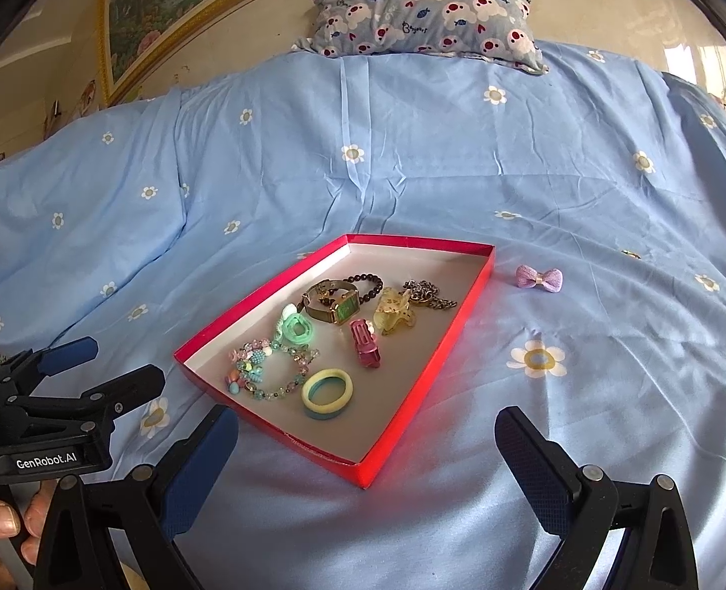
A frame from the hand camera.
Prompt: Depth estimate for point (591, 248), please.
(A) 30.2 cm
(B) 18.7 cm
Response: A

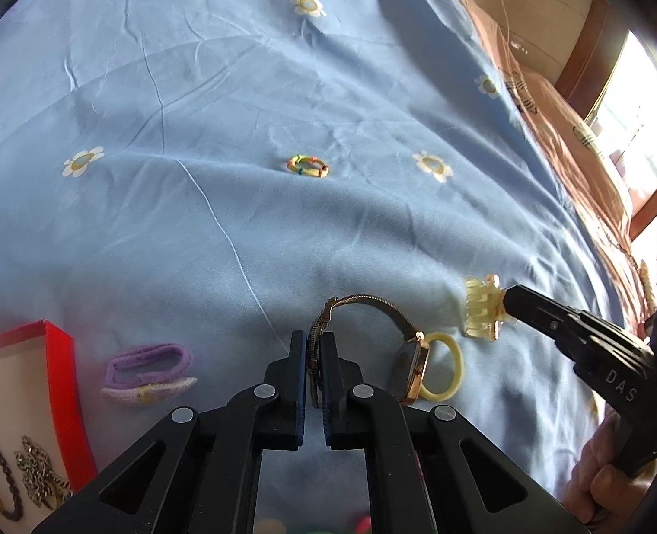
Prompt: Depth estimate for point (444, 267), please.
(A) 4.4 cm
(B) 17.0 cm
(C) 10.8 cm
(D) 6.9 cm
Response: B

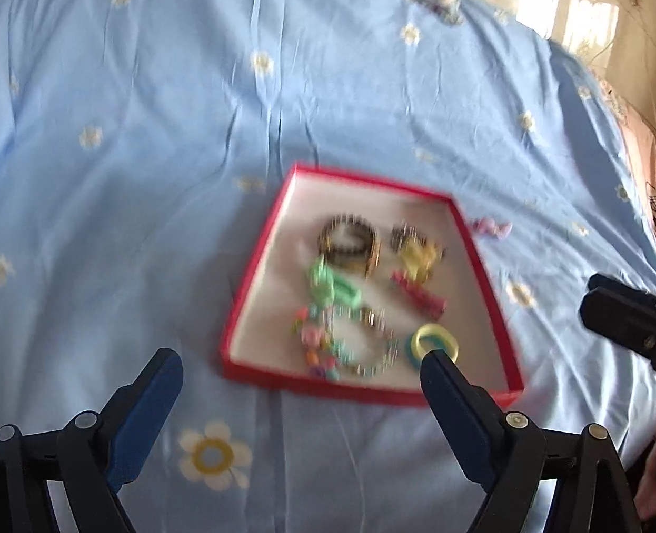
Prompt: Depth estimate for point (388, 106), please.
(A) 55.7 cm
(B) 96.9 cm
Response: A

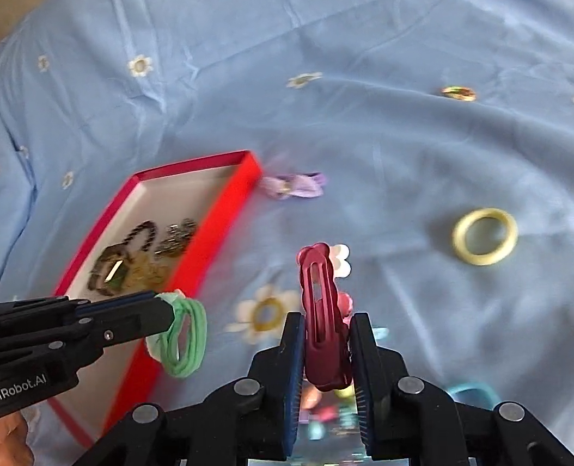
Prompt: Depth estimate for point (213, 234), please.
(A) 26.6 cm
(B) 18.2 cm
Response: A

